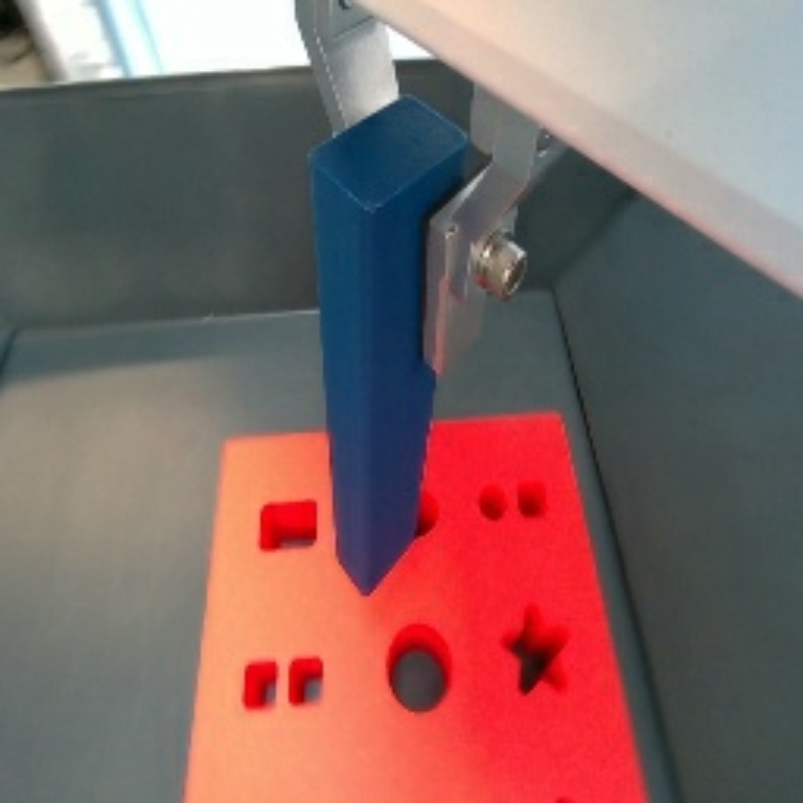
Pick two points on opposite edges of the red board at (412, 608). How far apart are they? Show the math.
Actual size ≈ 22.8 cm
Opposite edges: (208, 608), (603, 608)
Size in pixels = 603 - 208 = 395 px
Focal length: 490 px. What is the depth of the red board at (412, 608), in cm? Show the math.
Distance from the camera = focal length * actual size / size in pixels = 490 * 22.8 / 395 = 28.3 cm
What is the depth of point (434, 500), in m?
0.31
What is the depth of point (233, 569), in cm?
29.3
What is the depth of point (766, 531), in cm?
27.6
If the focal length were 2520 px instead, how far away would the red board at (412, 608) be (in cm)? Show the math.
Distance from the camera = focal length * actual size / size in pixels = 2520 * 22.8 / 395 = 145.5 cm
